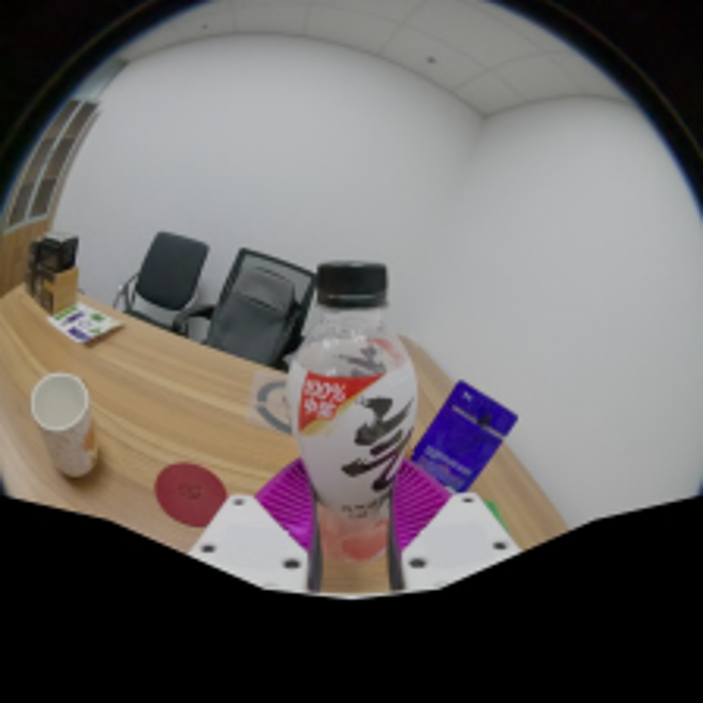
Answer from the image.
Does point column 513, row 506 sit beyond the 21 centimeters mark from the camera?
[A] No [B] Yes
[B]

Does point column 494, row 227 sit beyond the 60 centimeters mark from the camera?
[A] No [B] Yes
[B]

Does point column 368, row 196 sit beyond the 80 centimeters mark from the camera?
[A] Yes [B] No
[A]

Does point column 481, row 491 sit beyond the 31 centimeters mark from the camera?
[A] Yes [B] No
[A]

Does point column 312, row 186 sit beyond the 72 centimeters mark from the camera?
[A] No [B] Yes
[B]

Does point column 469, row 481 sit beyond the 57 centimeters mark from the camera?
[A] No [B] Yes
[A]

